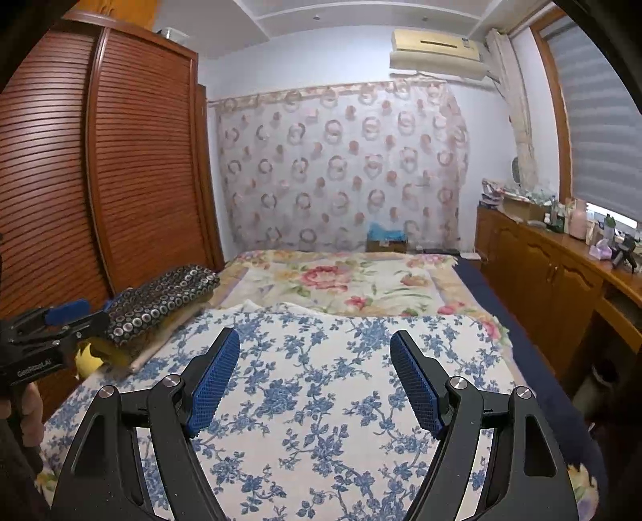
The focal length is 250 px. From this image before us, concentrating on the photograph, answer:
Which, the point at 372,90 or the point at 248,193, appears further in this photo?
the point at 248,193

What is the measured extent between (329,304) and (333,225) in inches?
48.59

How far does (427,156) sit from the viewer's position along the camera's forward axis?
1735 mm

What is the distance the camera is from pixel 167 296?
16.15 inches

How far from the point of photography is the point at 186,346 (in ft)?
1.22

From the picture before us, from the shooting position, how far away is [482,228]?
1.77 meters

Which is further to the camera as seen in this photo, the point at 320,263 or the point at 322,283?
the point at 320,263

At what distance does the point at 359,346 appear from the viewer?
362 mm

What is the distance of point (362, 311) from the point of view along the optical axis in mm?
924

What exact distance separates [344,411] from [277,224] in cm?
205.3

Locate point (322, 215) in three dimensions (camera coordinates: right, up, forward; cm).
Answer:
(6.6, 42.8, 210.3)

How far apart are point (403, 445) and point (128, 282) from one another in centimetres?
102.7

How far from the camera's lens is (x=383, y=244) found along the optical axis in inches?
74.30

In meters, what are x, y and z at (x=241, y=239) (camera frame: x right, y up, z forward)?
(-0.709, 0.256, 2.313)

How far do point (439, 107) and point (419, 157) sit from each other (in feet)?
1.69

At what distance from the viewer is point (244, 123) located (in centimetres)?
189.7

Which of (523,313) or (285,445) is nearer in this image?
(285,445)
